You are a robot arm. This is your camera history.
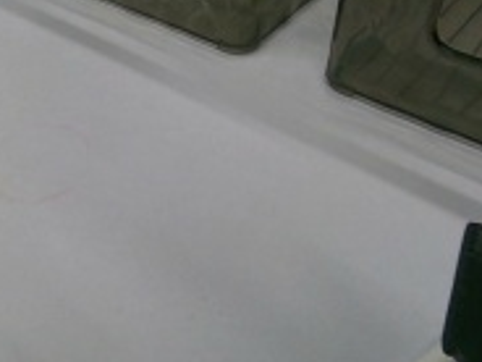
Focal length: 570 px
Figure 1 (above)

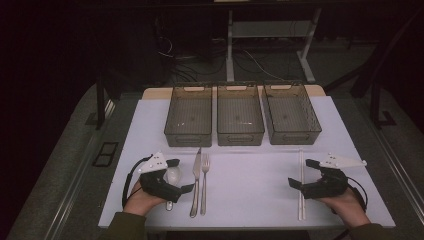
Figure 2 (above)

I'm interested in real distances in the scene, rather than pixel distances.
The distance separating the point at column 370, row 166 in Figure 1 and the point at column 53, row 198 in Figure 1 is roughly 10.8 cm.
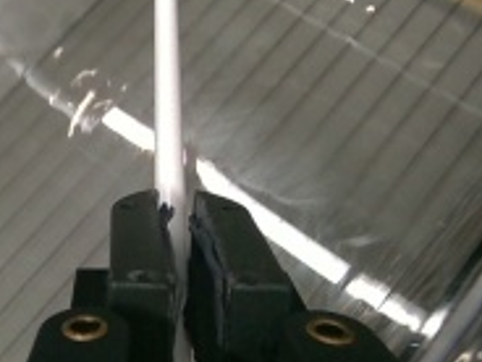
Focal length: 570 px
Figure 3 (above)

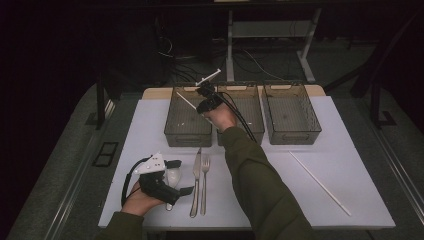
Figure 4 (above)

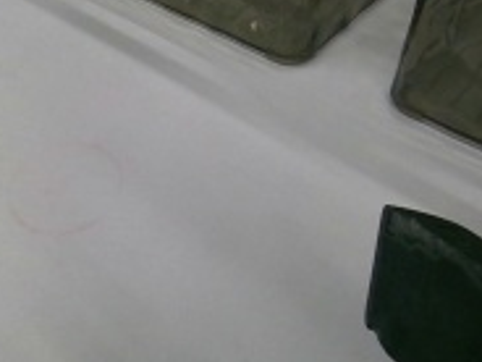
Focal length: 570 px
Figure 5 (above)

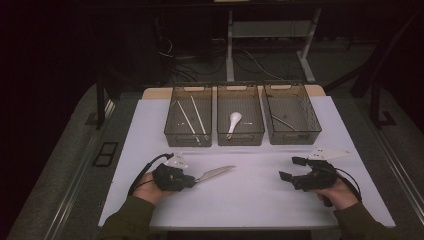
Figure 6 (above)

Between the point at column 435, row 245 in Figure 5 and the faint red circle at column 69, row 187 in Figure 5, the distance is 12.8 cm.
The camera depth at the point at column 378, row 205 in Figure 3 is 19.5 cm.
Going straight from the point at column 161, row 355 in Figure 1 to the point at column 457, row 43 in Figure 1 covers 17.5 cm.
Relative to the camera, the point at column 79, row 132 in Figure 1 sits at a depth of 21.1 cm.
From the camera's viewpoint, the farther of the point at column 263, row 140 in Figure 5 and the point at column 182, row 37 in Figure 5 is the point at column 182, row 37 in Figure 5.
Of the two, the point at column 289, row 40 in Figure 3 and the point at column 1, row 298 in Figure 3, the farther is the point at column 289, row 40 in Figure 3.
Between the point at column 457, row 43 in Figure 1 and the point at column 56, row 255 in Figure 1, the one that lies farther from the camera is the point at column 457, row 43 in Figure 1.
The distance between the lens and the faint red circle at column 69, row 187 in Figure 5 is 18.4 cm.
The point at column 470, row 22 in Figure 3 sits 22.2 cm from the camera.
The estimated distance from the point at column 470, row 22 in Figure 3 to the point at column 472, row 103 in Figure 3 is 3.2 cm.
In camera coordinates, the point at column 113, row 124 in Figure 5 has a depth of 20.2 cm.
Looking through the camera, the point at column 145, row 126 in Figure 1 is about 21.4 cm away.
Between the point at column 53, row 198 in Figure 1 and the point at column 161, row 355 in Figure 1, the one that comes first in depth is the point at column 161, row 355 in Figure 1.
